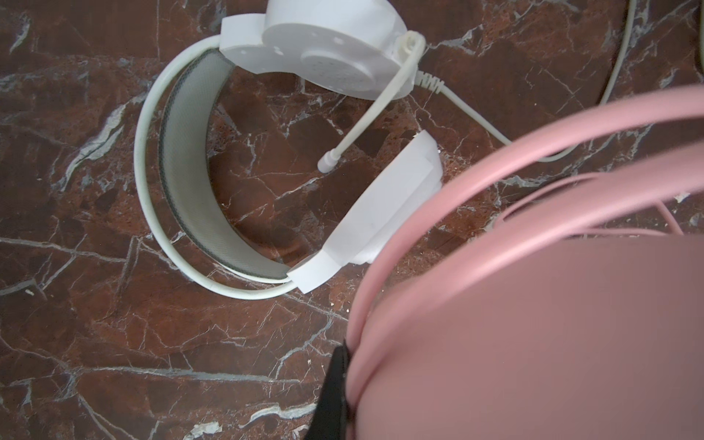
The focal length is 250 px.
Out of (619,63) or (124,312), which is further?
(124,312)

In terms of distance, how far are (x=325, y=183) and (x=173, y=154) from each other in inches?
4.65

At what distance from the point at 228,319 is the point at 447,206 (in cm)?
24.4

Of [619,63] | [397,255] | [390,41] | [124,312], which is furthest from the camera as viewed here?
[124,312]

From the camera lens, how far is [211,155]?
0.741 feet

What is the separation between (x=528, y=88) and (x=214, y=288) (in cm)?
30.0

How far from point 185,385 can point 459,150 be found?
336mm

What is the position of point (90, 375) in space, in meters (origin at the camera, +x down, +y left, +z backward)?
(0.148, 0.264, -0.249)

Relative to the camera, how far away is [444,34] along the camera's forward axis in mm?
209

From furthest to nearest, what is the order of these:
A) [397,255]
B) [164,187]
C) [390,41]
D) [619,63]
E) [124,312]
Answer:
[124,312] → [619,63] → [164,187] → [390,41] → [397,255]

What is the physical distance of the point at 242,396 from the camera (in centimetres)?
24.4

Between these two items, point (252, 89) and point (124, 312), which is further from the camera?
point (124, 312)

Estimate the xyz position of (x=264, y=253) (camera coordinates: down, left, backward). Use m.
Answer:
(0.030, 0.080, -0.231)

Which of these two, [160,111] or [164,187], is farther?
[160,111]

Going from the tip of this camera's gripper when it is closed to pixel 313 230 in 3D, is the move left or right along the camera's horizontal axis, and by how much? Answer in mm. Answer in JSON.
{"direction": "left", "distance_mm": 34}

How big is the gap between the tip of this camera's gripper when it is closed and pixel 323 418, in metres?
0.03

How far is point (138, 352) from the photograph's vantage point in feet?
0.80

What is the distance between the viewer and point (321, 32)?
0.12 meters

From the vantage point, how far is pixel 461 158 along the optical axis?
217 millimetres

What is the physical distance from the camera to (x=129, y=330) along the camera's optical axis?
24.4cm

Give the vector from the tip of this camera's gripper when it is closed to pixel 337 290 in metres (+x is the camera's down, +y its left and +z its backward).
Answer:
(0.012, 0.011, -0.137)

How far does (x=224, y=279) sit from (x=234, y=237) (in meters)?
0.05

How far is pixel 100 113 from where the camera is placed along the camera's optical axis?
0.23m

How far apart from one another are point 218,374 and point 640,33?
468 mm

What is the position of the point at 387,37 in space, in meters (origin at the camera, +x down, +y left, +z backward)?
(-0.085, -0.018, -0.124)

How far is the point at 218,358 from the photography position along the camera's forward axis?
242 millimetres

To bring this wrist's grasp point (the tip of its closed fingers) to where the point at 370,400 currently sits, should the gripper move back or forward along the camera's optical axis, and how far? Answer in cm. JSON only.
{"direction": "back", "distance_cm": 3.7}
